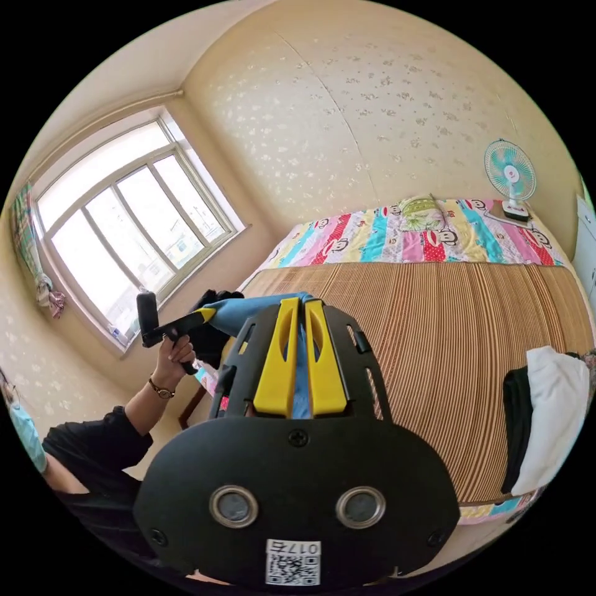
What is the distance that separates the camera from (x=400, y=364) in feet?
1.47

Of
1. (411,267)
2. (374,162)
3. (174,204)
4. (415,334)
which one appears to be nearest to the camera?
(415,334)

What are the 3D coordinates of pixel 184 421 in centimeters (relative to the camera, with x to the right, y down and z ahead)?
(-124.8, 130.2, 140.8)

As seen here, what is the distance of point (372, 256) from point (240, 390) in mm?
952

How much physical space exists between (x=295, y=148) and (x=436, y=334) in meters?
1.70

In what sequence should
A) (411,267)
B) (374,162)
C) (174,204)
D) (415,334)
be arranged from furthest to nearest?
(174,204), (374,162), (411,267), (415,334)

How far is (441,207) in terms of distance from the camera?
2.750 feet

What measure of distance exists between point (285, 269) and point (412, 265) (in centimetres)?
83.1

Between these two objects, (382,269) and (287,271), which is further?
(287,271)

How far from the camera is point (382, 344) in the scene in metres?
0.53

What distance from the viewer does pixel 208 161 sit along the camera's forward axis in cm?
140.8

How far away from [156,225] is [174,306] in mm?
833

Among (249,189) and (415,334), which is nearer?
(415,334)

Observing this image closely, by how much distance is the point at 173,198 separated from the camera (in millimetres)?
1353

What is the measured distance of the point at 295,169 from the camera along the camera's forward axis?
1.34m

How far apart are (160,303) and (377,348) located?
1723 mm

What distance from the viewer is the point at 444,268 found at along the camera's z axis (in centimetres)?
57.4

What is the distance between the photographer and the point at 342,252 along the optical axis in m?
1.02

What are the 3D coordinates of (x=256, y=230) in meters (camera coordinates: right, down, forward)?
(-0.492, -0.877, 1.950)

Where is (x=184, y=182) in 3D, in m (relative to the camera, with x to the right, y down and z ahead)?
(-1.278, -1.357, 1.437)

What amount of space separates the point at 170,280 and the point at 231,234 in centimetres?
85.7

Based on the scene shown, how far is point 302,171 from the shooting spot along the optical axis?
4.359 feet
